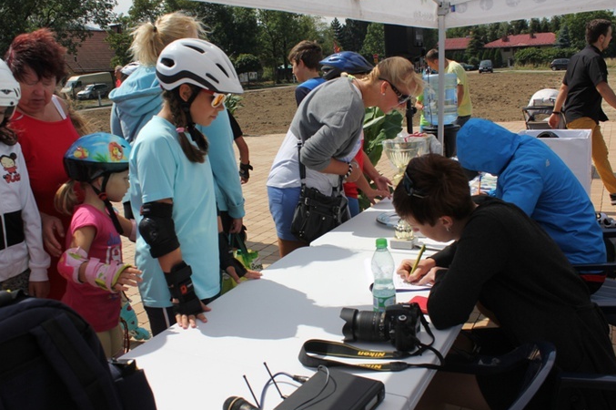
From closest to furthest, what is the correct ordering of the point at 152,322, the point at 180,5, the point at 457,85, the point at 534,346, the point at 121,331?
the point at 534,346, the point at 152,322, the point at 121,331, the point at 457,85, the point at 180,5

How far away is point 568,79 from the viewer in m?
6.12

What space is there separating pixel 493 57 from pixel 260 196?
2715 inches

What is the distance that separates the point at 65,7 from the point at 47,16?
1135 millimetres

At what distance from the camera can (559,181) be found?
2638 mm

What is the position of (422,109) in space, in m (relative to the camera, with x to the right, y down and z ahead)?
(1.60, -1.33, 7.32)

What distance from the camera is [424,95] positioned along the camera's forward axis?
6.95 m

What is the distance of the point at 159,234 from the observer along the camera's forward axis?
6.14 feet

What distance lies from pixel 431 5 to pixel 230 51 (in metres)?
55.2

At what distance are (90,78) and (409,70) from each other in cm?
4618

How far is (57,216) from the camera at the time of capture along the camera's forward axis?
247 cm

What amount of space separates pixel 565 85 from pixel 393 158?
407 centimetres

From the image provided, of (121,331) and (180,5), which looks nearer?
(121,331)

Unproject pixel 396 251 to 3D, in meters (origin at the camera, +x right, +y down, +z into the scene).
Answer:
(0.46, 0.24, 2.72)

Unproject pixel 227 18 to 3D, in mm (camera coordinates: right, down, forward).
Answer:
(-8676, -20161, 56613)

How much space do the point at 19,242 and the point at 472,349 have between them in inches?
79.9

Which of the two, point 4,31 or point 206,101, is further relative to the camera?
point 4,31

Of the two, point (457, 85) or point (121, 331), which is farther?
point (457, 85)

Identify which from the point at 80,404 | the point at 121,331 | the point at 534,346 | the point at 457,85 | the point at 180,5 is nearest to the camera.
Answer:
the point at 80,404

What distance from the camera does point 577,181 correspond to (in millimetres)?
2760

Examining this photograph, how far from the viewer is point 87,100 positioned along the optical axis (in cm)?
3679

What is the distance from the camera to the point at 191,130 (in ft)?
6.81

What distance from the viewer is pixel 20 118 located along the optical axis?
7.86ft
